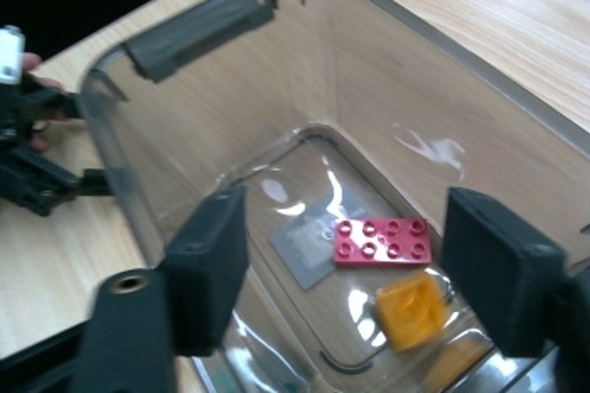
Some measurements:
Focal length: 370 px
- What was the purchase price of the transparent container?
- The price of the container cannot be determined from the photo.
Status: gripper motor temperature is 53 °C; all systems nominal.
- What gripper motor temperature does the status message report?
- 53 °C
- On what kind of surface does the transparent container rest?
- The container rests on a light-coloured surface with a wood-grain appearance.
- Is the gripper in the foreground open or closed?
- It is open.
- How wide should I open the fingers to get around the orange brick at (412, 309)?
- 4.4cm
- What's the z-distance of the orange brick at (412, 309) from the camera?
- 22.1cm
